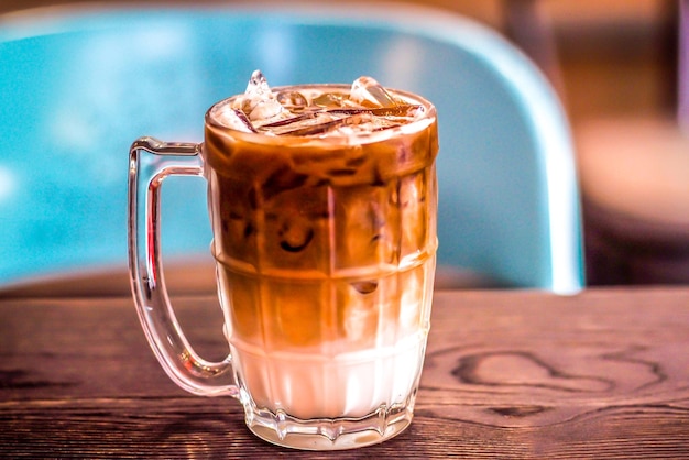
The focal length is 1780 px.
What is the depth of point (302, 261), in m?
0.64
